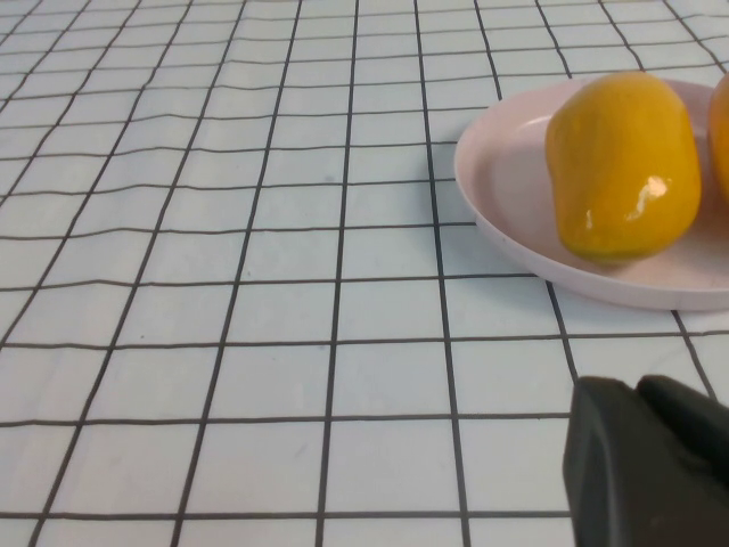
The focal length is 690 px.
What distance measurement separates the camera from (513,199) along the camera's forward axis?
1.197ft

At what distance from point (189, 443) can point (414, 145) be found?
0.760ft

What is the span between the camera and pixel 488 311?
0.31 metres

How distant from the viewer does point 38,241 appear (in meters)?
0.37

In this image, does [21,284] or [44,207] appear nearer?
[21,284]

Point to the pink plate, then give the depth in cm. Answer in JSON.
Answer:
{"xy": [501, 195], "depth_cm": 36.8}

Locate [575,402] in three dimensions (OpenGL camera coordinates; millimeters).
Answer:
(34, -18, -110)

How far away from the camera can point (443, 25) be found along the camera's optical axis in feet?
1.79

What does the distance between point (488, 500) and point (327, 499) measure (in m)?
0.06

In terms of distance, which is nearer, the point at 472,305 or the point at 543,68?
the point at 472,305

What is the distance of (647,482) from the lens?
3.05 inches

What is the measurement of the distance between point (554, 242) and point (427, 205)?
7.0 centimetres

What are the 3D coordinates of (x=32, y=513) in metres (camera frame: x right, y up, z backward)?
(-0.116, -0.080, -0.247)

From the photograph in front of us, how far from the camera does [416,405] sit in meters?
0.27

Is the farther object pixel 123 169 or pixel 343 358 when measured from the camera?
pixel 123 169

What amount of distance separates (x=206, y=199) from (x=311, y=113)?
10.9 cm

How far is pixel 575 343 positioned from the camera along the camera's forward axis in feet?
0.95

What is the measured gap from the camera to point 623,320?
11.72 inches
